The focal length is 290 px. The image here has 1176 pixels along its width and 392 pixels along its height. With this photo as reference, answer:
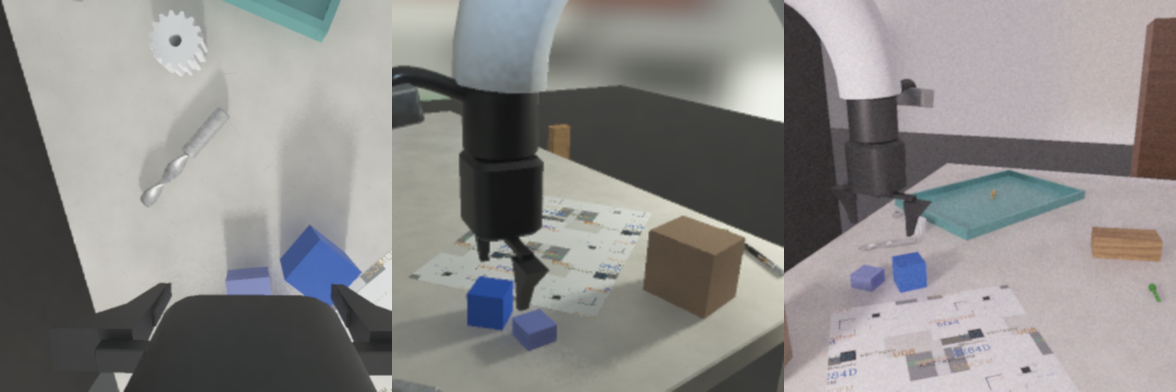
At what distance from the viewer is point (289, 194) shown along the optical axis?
0.199 m

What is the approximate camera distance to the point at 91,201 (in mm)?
228

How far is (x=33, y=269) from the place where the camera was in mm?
665

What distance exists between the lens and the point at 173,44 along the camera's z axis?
0.618 ft

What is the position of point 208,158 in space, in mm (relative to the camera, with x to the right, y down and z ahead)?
(10, -26, 206)

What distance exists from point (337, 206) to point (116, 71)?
176 mm

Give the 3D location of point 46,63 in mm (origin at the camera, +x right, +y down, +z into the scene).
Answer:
(-96, -88, 216)

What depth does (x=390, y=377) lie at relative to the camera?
20.8cm

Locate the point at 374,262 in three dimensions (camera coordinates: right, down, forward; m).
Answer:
(0.130, 0.049, 0.196)

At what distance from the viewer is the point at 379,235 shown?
19.2 centimetres

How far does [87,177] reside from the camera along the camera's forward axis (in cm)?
22.5

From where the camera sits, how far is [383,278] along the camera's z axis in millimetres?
196

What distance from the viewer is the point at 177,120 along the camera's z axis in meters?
0.206
